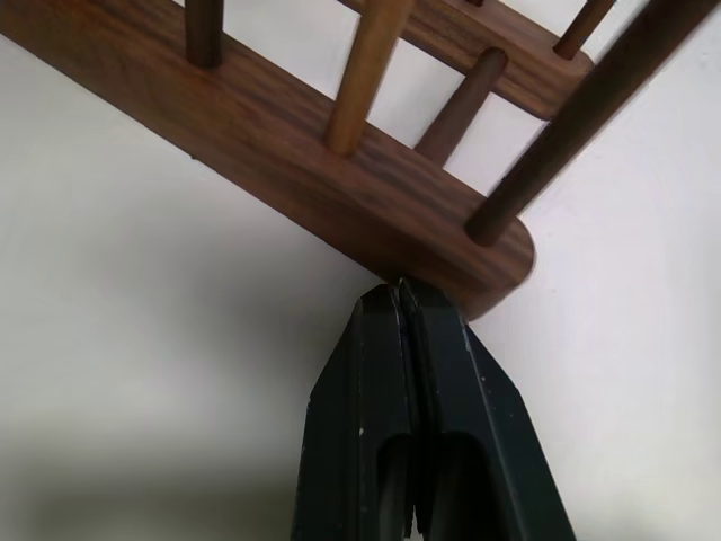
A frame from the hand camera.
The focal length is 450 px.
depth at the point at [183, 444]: 82 mm.
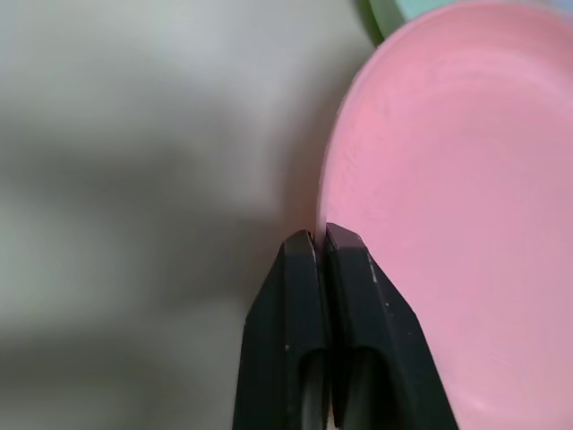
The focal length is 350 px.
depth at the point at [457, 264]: 129 mm.
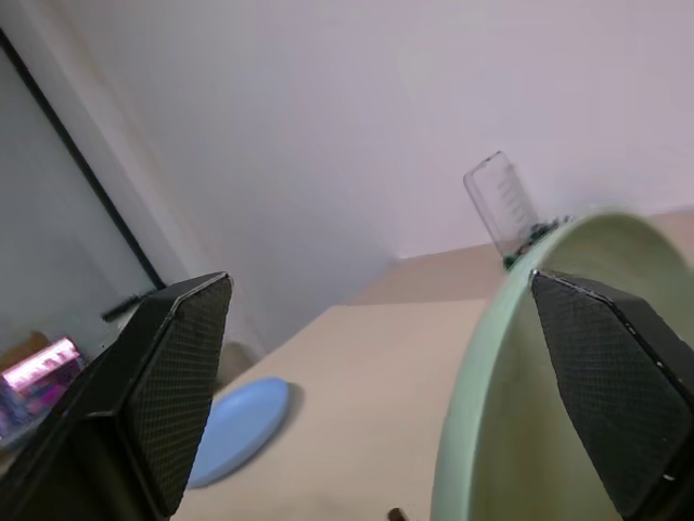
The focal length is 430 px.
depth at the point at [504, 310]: 102 mm.
